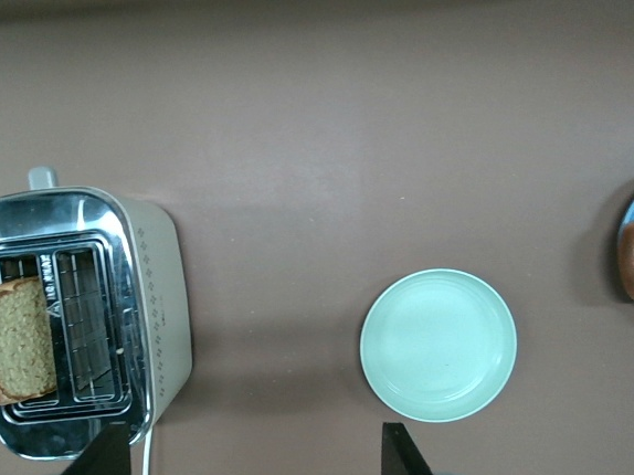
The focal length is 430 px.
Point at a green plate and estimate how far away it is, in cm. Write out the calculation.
Pixel: (437, 345)
Endpoints: (382, 401), (494, 289)
Apparent span = sqrt((494 - 382)^2 + (401 - 289)^2) = 158 px
Physical span ≈ 20.1 cm
Depth = focal length * physical span / apparent span = 430 * 20.1 / 158 = 54.7 cm
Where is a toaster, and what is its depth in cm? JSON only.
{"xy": [166, 319], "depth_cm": 44.8}
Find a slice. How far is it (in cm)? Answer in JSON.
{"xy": [13, 342], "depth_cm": 36.6}
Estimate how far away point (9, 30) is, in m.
0.544
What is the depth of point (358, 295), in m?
0.561
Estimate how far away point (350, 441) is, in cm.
57.4
